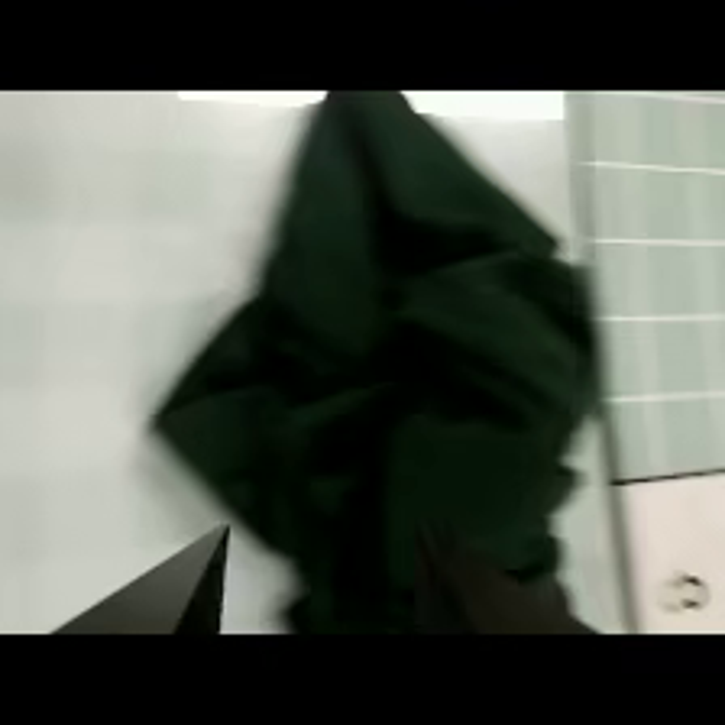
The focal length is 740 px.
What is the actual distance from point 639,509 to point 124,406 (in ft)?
1.002

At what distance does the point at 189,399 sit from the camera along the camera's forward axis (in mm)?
378

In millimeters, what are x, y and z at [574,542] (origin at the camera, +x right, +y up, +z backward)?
(150, -81, -430)

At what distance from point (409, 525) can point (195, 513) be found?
0.110 metres

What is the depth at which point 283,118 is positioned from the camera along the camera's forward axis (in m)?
0.425

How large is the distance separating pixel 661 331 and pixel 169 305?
1.016 feet

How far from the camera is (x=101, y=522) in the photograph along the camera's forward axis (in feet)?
1.180

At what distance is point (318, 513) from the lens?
0.378 metres

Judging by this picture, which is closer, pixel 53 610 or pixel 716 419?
pixel 53 610

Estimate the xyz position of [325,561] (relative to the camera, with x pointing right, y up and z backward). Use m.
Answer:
(0.005, -0.081, -0.380)

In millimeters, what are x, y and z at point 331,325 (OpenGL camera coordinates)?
(9, 42, -397)

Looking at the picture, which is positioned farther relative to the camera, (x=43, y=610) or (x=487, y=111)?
(x=487, y=111)

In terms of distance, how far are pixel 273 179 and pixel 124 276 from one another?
103mm

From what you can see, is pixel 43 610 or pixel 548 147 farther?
pixel 548 147

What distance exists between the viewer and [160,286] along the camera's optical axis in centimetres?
38.7

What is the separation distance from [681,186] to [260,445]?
343 millimetres

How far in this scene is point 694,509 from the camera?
456mm

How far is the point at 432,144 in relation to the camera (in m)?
0.433

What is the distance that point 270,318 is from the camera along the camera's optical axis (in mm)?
394

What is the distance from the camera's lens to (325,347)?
0.395 m

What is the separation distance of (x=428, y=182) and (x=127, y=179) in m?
0.168
